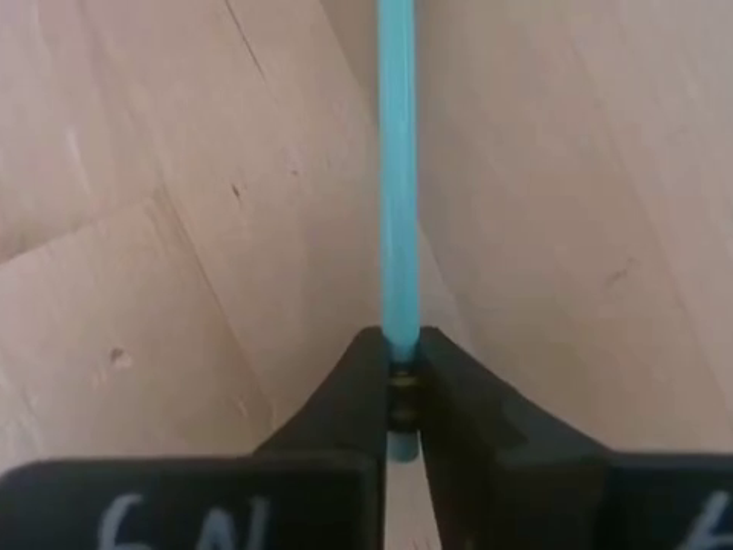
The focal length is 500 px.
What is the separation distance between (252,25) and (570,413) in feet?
0.329

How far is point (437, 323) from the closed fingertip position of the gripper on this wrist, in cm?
1.4

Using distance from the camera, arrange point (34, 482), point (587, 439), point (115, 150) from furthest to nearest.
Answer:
1. point (115, 150)
2. point (587, 439)
3. point (34, 482)

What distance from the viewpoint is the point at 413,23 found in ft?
0.313

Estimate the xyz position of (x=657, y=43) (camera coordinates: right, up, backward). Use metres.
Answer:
(0.058, 0.046, -0.099)

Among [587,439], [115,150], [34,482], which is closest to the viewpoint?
[34,482]

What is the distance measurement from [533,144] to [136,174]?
7.8cm

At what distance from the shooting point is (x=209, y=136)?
0.095 metres

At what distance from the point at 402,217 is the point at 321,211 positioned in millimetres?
16

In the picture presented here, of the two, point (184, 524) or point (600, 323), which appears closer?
point (184, 524)

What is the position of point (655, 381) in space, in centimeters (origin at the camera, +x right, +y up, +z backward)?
(6.1, -2.2, -10.5)

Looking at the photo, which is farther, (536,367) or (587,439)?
(536,367)

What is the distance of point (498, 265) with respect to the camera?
10.0 centimetres

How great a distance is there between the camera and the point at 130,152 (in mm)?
94

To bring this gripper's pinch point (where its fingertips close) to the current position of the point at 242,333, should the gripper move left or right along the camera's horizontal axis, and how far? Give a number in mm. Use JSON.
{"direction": "left", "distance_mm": 33}

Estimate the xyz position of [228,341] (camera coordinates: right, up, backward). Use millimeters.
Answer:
(-27, -13, -98)

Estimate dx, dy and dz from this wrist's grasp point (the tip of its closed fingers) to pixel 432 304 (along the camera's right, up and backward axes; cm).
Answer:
(0.5, 1.2, 0.9)

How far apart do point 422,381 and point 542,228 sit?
40 mm

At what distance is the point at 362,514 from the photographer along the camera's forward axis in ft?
0.118

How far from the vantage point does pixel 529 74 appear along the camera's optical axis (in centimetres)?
9.8

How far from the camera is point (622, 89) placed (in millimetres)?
99

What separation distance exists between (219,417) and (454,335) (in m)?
0.050

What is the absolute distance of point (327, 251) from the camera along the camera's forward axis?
3.85 inches

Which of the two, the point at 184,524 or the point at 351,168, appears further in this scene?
the point at 351,168

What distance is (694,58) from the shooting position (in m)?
0.100

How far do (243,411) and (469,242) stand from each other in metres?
0.056

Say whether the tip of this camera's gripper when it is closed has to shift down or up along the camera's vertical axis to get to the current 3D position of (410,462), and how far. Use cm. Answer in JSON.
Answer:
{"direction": "down", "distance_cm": 1.9}
